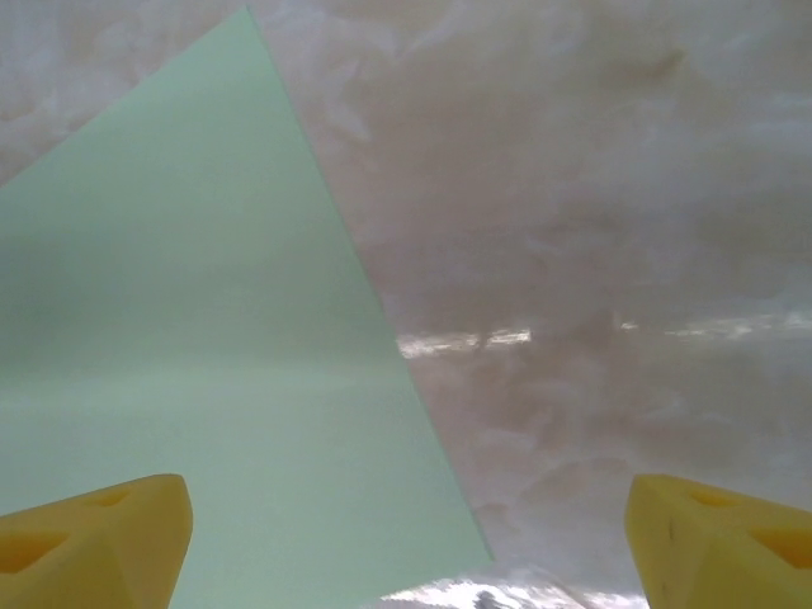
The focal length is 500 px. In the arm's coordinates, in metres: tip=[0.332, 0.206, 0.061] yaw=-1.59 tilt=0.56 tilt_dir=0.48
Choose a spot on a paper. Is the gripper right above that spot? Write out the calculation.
Paper: at (196, 330)
Where the gripper would land: (460, 439)
Gap right in the image: about -0.089 m
Gap up in the image: about 0.031 m
Image right, in the arm's axes = (cos(yaw), sin(yaw)) = (cos(-1.59), sin(-1.59)) = (-0.019, -1.000)
Image up, in the arm's axes = (-sin(yaw), cos(yaw)) = (1.000, -0.019)
Move = gap right * image right + gap up * image up = -0.089 * (-0.019, -1.000) + 0.031 * (1.000, -0.019) = (0.033, 0.088) m
New position = tip + move = (0.332, 0.206) + (0.033, 0.088) = (0.365, 0.294) m
Distance to move = sqrt(0.033^2 + 0.088^2) = 0.094 m
Lined up (within 0.02 m)? 0.094 >= 0.02, so no
